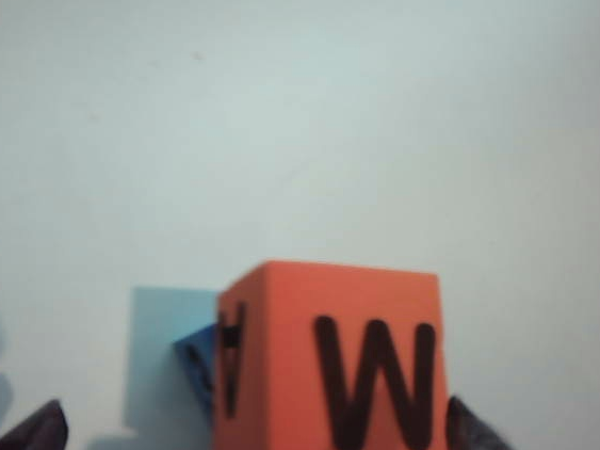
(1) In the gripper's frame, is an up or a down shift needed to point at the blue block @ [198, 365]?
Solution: Down.
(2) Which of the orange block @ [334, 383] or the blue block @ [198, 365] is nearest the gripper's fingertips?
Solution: The orange block.
